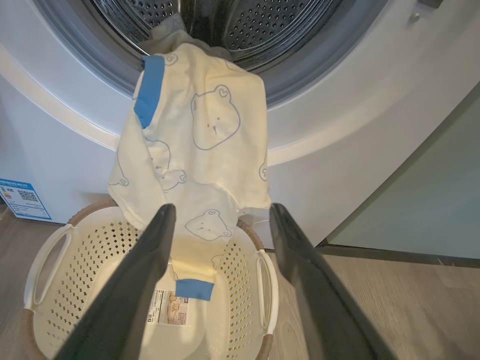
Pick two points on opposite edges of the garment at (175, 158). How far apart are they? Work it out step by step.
Actual span ≈ 19.3 cm
Endpoints: (119, 142), (267, 186)
Span in pixels = √((267 - 119)² + (186 - 142)²) = 154 px
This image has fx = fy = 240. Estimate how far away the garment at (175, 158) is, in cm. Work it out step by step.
Distance = focal length × actual span / span in pixels = 240 × 19.3 / 154 = 30.1 cm
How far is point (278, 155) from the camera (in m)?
0.330
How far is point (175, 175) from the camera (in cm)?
32.9
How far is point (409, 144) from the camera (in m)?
0.304
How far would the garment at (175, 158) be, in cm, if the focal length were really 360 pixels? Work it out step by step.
Distance = focal length × actual span / span in pixels = 360 × 19.3 / 154 = 45.1 cm
